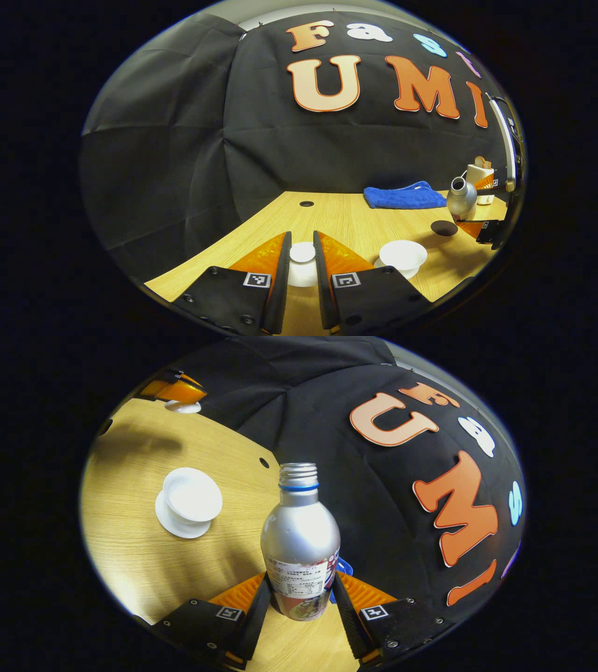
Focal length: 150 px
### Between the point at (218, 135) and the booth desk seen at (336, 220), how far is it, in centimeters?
Approx. 61.8 centimeters.

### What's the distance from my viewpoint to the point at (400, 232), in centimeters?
Approx. 30.2 centimeters.

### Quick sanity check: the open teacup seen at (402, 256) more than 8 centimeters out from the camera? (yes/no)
Yes.

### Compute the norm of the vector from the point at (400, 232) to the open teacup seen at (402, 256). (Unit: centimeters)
Approx. 17.4 centimeters.

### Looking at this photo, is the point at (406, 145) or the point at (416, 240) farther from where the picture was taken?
The point at (406, 145).

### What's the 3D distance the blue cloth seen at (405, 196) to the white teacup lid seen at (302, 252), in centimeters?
Approx. 55.9 centimeters.

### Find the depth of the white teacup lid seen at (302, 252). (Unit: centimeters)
Approx. 10.4 centimeters.

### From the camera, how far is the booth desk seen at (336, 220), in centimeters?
Approx. 44.1 centimeters.

